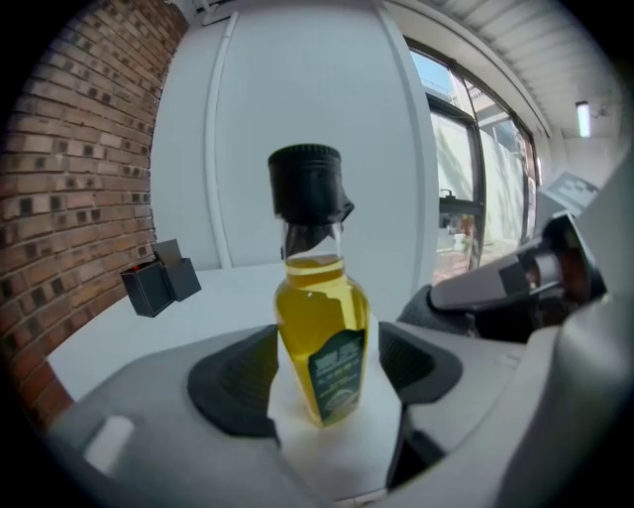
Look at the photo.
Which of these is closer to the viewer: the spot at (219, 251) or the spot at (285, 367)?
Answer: the spot at (285, 367)
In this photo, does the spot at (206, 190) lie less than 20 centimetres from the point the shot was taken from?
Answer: nope
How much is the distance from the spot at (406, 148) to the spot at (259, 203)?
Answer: roughly 65.1 centimetres
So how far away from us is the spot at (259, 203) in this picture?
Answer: roughly 51.9 centimetres
